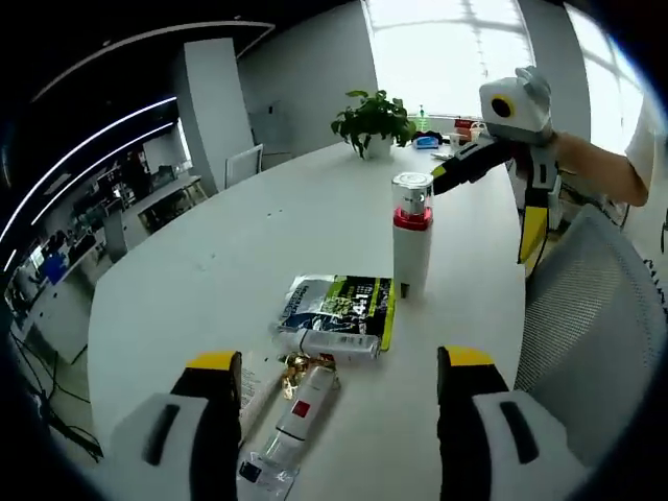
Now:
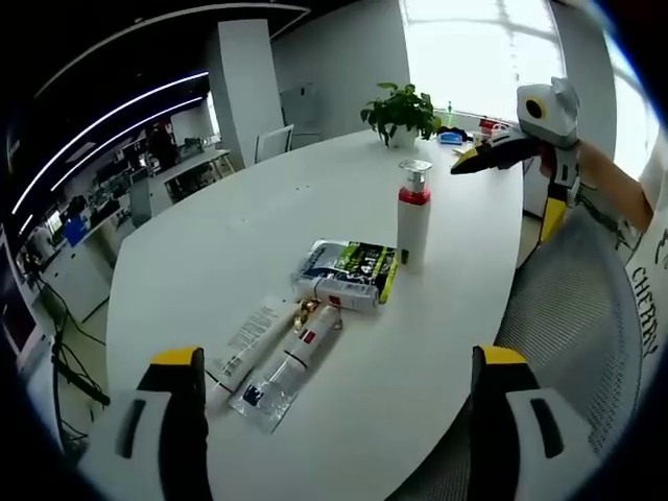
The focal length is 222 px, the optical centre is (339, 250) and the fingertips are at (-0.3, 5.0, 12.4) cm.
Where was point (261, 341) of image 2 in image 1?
[247, 413]
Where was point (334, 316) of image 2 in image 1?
[329, 379]
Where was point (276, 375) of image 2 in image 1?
[270, 452]
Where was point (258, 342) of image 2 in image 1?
[243, 415]
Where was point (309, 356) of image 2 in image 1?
[306, 431]
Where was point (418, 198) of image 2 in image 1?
[418, 223]
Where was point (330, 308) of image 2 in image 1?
[322, 369]
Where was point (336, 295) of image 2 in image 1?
[328, 352]
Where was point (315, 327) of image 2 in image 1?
[308, 395]
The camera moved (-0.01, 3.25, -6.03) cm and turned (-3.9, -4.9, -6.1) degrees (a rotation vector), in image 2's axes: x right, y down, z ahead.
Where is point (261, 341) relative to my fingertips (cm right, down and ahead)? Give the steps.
In image 1: (247, 413)
Lens distortion: too large to triangulate
Estimated depth ~ 24.4 cm
Right of the camera ~ -9.5 cm
Down from the camera ~ 11.2 cm
From the fingertips = (right, down, depth) - fingertips = (-9.5, 11.2, 24.4) - (-0.3, 5.0, 12.4) = (-9.2, 6.2, 12.0) cm
Between the fingers? no
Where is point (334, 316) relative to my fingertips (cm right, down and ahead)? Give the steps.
In image 1: (329, 379)
Lens distortion: too large to triangulate
Estimated depth ~ 26.0 cm
Right of the camera ~ -0.6 cm
Down from the camera ~ 8.0 cm
From the fingertips = (right, down, depth) - fingertips = (-0.6, 8.0, 26.0) - (-0.3, 5.0, 12.4) = (-0.3, 3.0, 13.6) cm
Between the fingers? no
